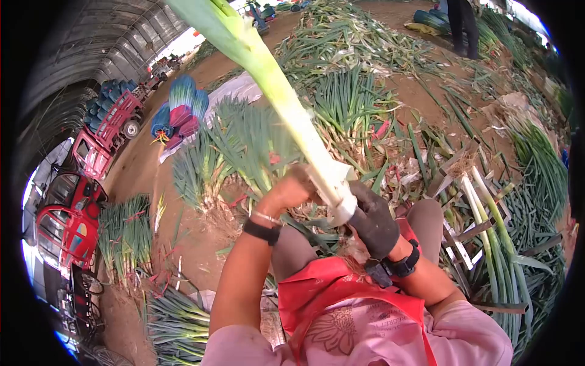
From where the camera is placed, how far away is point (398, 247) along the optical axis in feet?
0.831

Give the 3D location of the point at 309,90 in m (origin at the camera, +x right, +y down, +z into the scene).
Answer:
(0.094, -0.732, 1.488)

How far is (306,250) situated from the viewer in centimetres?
49.3

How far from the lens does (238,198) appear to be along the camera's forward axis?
999mm

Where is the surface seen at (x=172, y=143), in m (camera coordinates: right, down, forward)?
(-1.482, -0.389, 1.836)

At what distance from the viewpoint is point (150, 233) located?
4.316 ft

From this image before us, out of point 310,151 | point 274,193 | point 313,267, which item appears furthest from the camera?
point 313,267

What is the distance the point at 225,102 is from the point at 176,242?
4.061 feet

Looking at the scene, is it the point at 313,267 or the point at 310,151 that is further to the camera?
the point at 313,267

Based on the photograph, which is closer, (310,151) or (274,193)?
(310,151)

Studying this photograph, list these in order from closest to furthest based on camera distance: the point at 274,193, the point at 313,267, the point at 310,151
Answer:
the point at 310,151 → the point at 274,193 → the point at 313,267

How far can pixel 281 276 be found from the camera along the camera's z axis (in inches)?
18.12

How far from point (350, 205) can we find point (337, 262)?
20.3 centimetres

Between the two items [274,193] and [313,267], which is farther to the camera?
[313,267]

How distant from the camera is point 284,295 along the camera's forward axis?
385 mm

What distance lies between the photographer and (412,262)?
0.245 meters

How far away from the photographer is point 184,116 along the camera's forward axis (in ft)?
5.436

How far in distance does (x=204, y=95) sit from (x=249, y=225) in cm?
246.4

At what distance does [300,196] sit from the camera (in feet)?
1.043

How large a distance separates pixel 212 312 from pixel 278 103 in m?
0.316

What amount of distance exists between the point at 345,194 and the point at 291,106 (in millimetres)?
138

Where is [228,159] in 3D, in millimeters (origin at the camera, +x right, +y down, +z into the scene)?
(-410, -98, 1048)

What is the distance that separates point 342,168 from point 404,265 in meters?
0.195
